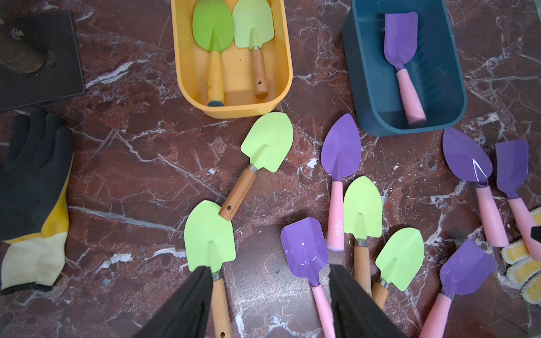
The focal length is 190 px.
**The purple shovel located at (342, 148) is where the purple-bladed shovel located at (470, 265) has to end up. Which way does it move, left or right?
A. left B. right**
A

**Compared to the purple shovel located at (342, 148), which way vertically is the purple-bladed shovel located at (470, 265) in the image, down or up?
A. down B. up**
A

